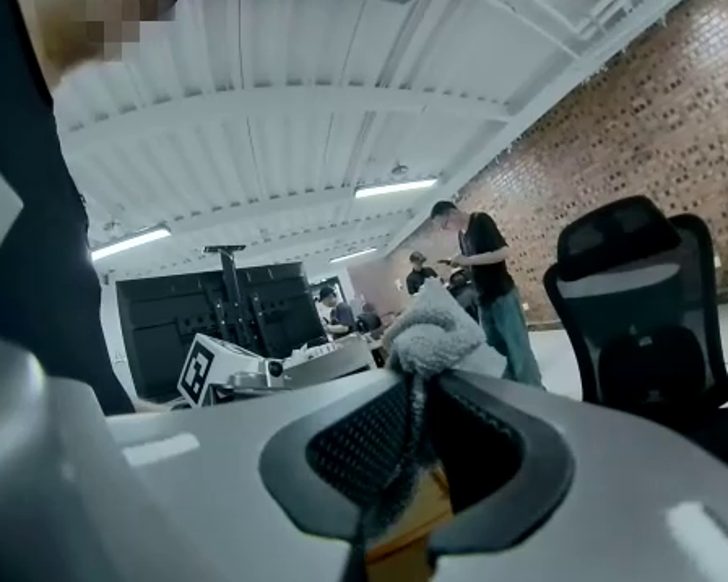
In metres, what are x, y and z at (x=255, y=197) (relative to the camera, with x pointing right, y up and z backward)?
(-1.408, 1.122, -2.973)

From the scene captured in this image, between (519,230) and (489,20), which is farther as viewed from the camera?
(519,230)

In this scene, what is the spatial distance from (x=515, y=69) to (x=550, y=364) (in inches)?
119.71

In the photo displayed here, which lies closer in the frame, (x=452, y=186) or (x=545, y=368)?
(x=545, y=368)

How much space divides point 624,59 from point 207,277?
369.4cm

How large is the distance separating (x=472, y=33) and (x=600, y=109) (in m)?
1.45

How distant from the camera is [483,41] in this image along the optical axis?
1232mm

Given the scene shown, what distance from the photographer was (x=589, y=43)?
35.63 inches

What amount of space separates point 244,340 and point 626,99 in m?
3.48

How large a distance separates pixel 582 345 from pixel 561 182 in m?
2.35

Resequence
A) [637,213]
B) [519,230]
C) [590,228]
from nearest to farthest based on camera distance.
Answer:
[637,213], [590,228], [519,230]

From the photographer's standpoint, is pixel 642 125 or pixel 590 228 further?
pixel 642 125

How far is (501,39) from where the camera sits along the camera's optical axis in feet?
3.92

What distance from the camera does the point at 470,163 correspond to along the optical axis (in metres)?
2.97

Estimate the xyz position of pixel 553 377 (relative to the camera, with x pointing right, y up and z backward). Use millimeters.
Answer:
(1565, -830, -1712)

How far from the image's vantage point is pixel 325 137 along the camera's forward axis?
2.22 m

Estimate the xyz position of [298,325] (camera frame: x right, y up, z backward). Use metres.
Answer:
(-0.443, -0.237, -1.711)

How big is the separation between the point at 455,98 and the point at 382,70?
3.061ft

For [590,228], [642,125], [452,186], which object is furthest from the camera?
[452,186]

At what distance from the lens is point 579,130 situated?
149.6 centimetres

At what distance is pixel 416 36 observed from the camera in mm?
1193

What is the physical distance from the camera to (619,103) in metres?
1.01

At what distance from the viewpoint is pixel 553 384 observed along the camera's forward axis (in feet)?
5.35
